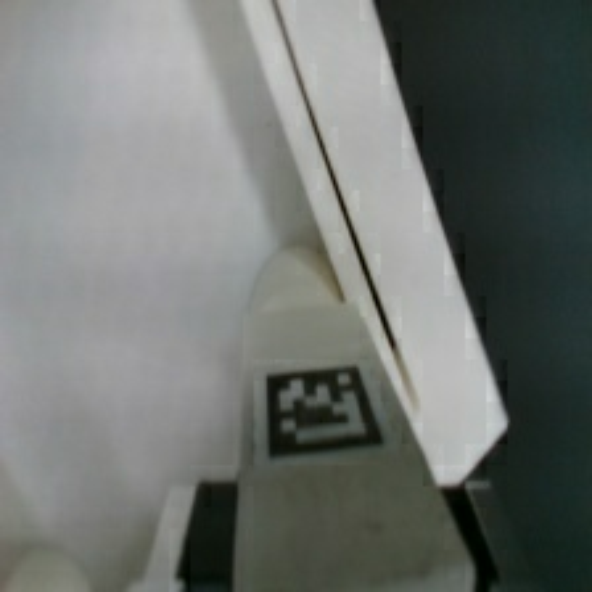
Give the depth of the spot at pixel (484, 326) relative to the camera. 15.3 cm
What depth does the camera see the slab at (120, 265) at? 14.2 cm
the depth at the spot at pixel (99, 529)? 15.8 cm
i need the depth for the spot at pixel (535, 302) 15.3 cm
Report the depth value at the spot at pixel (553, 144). 14.4 cm
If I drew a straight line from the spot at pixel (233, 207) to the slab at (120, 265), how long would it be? 4.0 cm
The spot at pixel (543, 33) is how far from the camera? 13.8 cm
